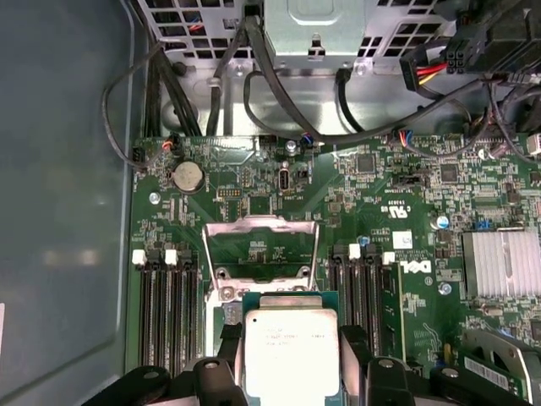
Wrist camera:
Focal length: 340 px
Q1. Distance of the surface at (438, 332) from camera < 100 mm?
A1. No.

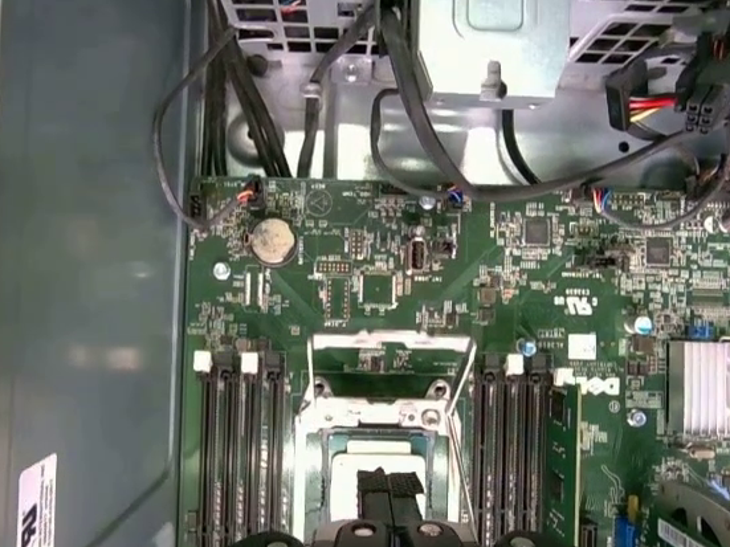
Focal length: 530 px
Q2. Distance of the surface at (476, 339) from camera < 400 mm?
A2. Yes.

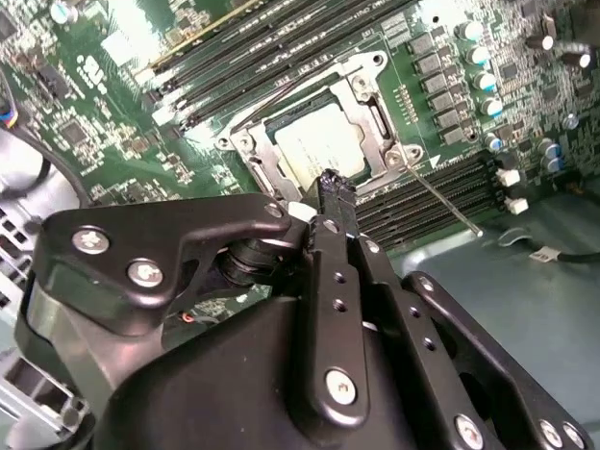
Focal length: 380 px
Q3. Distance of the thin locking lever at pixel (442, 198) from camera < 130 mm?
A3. No.

